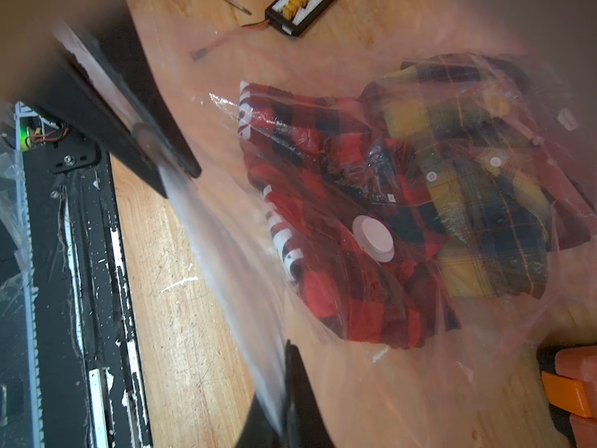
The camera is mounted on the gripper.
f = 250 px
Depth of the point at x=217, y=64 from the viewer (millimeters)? 415 mm
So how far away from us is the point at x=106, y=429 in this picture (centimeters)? 29 cm
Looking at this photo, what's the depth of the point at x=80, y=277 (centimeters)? 32 cm
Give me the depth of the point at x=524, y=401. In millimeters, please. 340 mm
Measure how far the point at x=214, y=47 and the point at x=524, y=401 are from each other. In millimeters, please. 662 mm
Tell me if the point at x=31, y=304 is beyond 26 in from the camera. Nope
